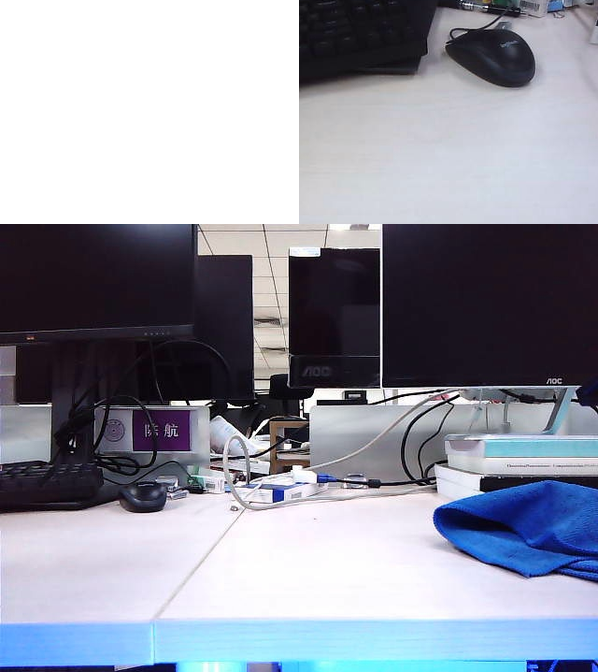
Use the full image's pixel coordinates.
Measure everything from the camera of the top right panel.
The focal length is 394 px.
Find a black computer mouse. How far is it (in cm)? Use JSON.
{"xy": [491, 56], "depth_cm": 38.9}
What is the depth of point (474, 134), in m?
0.338
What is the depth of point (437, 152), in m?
0.321
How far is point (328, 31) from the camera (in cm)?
40.9
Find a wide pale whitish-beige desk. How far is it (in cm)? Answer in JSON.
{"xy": [402, 193], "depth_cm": 28.6}
